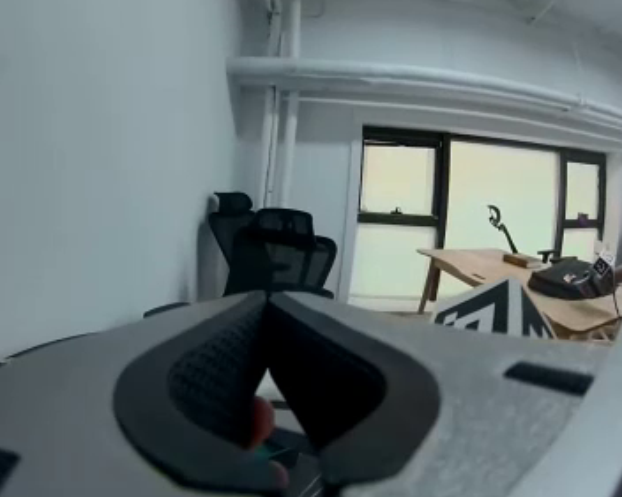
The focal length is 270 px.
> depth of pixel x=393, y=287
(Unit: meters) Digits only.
2.767
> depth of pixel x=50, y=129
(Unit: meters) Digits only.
0.432
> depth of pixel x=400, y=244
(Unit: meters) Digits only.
2.676
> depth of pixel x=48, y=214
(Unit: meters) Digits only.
0.506
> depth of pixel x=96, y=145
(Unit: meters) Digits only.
0.619
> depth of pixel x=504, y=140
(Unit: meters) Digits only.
2.525
